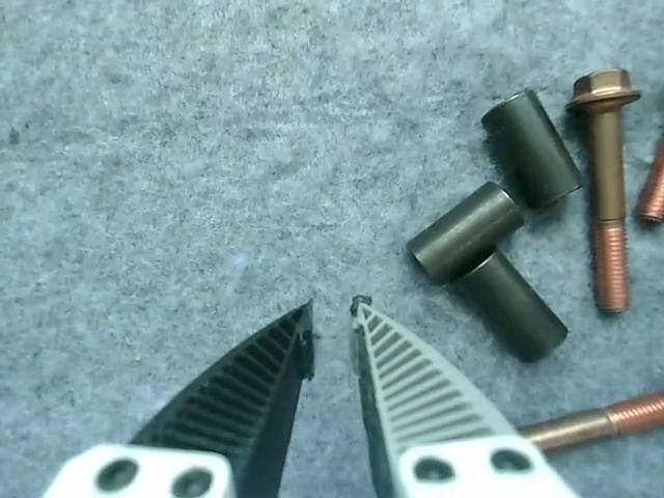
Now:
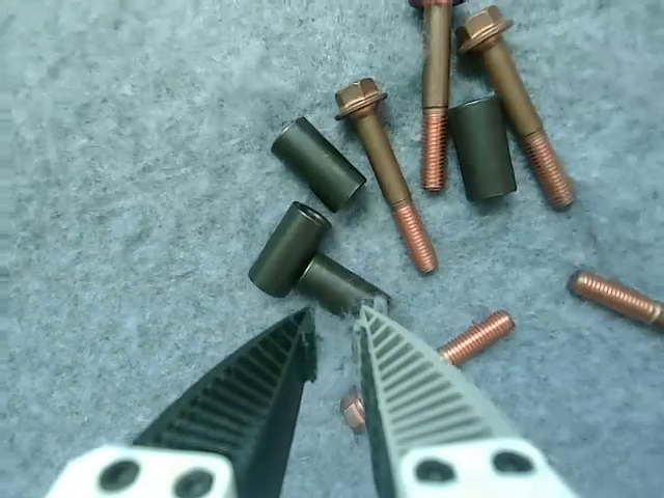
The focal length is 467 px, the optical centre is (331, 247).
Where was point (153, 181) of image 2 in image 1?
[324, 112]
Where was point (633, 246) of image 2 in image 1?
out of view
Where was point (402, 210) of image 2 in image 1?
[609, 230]
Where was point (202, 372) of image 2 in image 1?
hidden
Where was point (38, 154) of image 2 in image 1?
[208, 43]
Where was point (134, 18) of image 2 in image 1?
out of view
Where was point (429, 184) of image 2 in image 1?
[649, 211]
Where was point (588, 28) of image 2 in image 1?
out of view
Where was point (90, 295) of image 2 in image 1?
[203, 215]
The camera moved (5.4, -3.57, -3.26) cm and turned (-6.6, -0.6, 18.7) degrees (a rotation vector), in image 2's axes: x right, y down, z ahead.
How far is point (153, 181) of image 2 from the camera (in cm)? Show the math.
Same point in image 1: (324, 112)
Lens distortion: small
With the camera's turn undone = (324, 112) rotated by (6.6, 0.6, -18.7) degrees = (275, 62)
Parallax in x = 275 - 153 = 122 px
Pixels from centre = 275 - 331 = -56 px
Depth = (focal length × move right - pixels from centre × move ahead) / parallax = (467 × 5.4 - (-56) × (-3.26)) / 122 = (2521.8 - 182.56) / 122 = 2339.24 / 122 = 19.2 cm
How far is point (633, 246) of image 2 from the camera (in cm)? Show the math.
Same point in image 1: out of view, so can't triangulate
Estimated depth ≈ 17.6 cm
